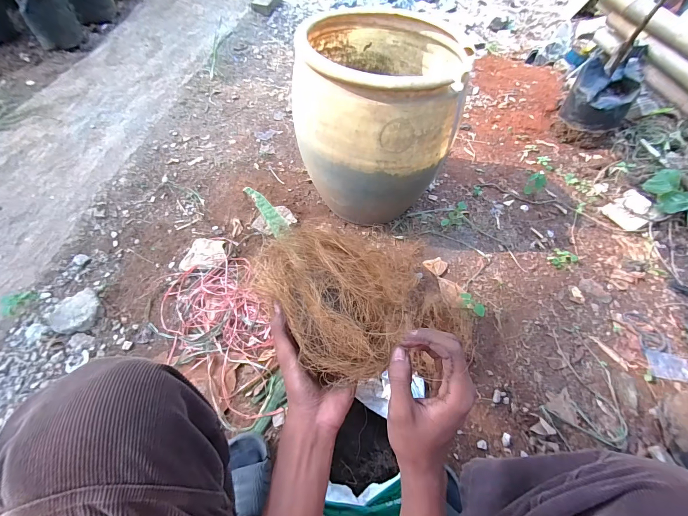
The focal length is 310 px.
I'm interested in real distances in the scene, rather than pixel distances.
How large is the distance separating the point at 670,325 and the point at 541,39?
2.04m

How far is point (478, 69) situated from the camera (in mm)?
1734

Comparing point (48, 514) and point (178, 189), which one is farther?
point (178, 189)

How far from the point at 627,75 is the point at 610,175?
0.39 meters

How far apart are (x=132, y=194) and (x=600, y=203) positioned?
1699mm

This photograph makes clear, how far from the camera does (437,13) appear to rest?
88.31 inches

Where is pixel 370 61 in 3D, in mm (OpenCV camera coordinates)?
(85, -635, 990)

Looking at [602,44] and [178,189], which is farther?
[602,44]

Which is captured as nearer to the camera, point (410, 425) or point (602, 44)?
point (410, 425)

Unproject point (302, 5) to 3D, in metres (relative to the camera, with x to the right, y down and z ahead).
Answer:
(-0.307, -1.866, 2.270)

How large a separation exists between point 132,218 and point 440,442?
1.12 meters

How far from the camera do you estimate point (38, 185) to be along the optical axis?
108.5 centimetres

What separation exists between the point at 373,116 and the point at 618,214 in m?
1.03

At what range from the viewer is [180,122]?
1360 millimetres

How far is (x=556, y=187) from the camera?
3.963ft

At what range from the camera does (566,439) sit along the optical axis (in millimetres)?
730

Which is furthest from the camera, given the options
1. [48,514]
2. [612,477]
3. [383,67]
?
[383,67]

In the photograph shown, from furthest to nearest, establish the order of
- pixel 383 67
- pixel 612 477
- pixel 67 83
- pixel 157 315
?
pixel 67 83, pixel 383 67, pixel 157 315, pixel 612 477

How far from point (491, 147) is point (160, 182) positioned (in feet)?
4.38

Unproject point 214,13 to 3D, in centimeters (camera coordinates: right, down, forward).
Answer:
(-86.4, -163.3, 205.9)

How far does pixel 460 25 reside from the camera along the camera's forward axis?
2.12 m

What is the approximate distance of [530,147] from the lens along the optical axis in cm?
133.0

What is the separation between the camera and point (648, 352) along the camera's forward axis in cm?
85.8
